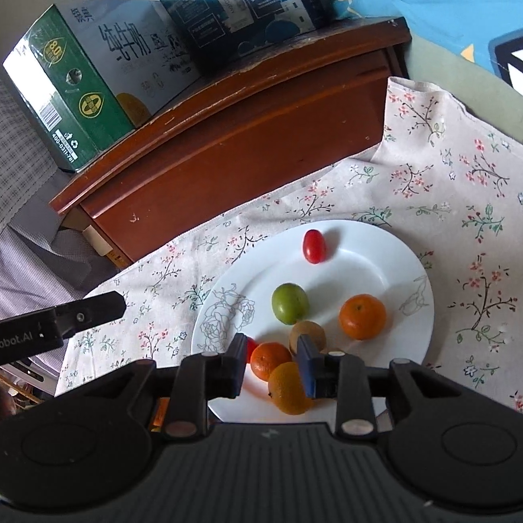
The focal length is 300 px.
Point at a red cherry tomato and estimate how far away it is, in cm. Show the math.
Location: (314, 246)
Edge pixels: (314, 229), (314, 263)
Size in the image = 263 - 229 = 34 px
True size ~ 3.1 cm
Depth = focal length * true size / size in the image = 300 * 3.1 / 34 = 27.4 cm
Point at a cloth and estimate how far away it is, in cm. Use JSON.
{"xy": [499, 227], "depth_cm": 19.7}
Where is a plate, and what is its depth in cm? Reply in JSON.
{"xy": [369, 260], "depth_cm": 24.2}
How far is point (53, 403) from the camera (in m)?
0.055
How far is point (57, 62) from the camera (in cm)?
20.0
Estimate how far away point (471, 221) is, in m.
0.215
